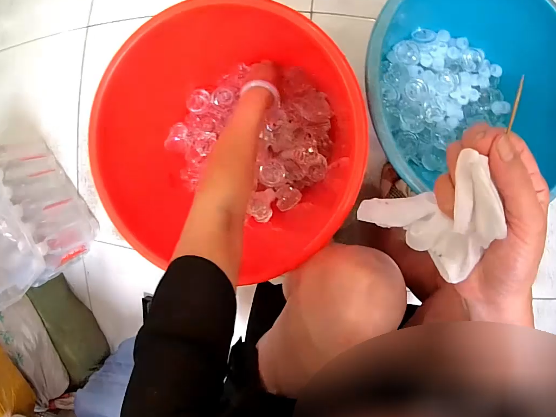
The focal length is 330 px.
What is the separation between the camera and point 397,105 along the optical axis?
1.819 ft

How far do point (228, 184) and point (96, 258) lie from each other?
0.681 metres

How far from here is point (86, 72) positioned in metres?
0.712

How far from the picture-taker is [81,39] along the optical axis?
2.229ft

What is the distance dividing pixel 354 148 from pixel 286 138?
23.4 centimetres

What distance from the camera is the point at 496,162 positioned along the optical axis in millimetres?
133

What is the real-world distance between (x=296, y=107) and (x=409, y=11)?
275 millimetres

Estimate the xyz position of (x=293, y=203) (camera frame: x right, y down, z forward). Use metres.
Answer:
(0.027, -0.010, 0.592)

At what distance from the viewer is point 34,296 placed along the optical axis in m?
0.716

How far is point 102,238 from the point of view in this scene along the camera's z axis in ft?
2.634

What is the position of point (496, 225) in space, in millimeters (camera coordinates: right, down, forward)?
(106, 8, 136)

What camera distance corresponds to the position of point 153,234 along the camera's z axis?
53.9 centimetres

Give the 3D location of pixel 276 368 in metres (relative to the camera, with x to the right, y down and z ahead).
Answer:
(-0.002, 0.186, 0.357)

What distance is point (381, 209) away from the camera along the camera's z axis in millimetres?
223

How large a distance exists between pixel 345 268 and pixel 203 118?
42.8cm

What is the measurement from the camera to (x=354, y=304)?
290mm
